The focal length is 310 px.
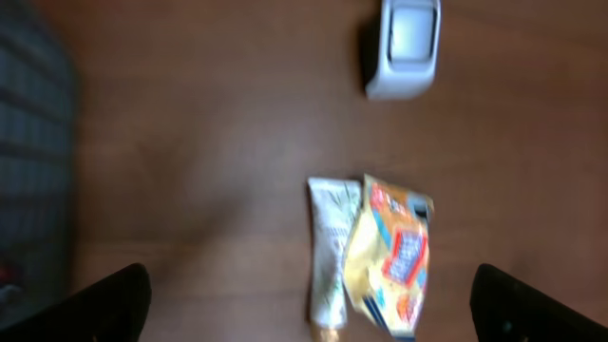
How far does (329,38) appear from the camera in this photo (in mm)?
455

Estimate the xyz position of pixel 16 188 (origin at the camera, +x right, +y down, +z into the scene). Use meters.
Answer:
(-0.292, 0.017, 0.308)

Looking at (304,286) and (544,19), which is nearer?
(304,286)

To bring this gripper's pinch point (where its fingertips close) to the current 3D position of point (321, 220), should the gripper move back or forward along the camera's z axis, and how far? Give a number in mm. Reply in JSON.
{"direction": "forward", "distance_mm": 326}

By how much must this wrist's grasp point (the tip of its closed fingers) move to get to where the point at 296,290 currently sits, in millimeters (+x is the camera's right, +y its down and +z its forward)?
(-11, 132, 335)

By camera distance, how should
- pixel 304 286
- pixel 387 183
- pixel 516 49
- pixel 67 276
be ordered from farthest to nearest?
pixel 516 49 → pixel 387 183 → pixel 304 286 → pixel 67 276

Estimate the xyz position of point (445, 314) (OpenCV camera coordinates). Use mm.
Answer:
(226, 232, 496)

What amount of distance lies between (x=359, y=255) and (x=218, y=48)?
332 millimetres

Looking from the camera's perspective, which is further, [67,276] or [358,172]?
[358,172]

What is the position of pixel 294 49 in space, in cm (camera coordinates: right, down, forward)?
(-1.7, -17.4, 44.0)

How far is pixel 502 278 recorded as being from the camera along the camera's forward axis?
0.257ft

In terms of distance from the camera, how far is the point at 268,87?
42.8 centimetres

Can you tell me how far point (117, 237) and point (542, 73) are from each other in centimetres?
74.9

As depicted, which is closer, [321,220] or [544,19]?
[321,220]

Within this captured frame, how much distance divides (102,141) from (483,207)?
1.896 ft

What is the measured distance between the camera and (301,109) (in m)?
0.440

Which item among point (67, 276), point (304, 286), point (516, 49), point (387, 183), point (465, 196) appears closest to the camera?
point (67, 276)

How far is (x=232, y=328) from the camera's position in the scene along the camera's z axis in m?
0.405

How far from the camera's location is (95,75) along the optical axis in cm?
37.0

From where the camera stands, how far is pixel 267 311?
0.418 m

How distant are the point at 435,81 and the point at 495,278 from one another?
1.599ft

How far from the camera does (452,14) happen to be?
518 millimetres

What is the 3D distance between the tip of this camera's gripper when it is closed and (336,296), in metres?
0.330

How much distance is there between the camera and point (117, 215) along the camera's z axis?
37.2 cm

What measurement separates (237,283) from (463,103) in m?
0.456

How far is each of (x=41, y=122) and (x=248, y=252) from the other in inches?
10.84

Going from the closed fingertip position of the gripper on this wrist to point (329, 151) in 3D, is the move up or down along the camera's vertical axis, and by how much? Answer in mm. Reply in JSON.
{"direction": "up", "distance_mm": 63}
